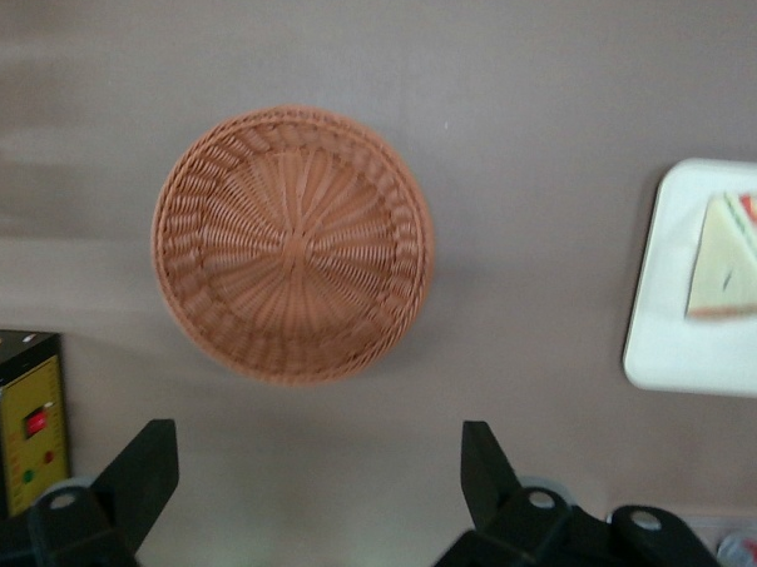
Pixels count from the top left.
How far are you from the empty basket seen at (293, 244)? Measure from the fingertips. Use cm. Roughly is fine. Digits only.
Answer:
39
